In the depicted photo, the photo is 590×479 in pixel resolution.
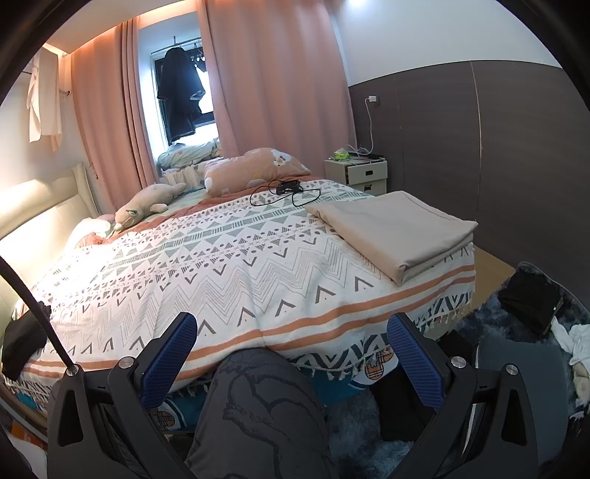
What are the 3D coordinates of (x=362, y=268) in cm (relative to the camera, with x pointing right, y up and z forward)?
(11.9, -3.9, 38.3)

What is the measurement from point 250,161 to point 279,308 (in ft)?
3.085

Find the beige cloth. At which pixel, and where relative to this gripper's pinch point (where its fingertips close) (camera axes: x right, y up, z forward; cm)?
(396, 230), offset (19.6, 6.4, 27.8)

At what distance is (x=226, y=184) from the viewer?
3.446ft

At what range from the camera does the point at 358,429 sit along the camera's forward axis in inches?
14.85

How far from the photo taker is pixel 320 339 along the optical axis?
0.964 feet

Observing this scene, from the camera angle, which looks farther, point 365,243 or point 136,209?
point 136,209

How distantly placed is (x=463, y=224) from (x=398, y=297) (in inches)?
9.84

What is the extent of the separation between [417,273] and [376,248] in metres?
0.085

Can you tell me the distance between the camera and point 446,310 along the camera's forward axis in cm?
39.8

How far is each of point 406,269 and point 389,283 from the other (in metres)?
0.037

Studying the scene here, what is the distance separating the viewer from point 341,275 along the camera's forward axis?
367 millimetres

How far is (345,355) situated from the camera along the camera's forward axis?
12.23 inches

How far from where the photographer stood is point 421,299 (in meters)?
0.345

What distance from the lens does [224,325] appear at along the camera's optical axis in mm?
299

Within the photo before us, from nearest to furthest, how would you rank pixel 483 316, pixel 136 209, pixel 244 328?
pixel 244 328
pixel 483 316
pixel 136 209

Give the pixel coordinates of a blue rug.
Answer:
[492,320]

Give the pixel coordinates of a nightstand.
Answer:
[363, 173]

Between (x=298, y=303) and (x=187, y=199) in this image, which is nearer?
(x=298, y=303)

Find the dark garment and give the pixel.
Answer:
(22,341)

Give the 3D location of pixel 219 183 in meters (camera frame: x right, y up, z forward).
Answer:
(-0.355, 0.298, 1.046)
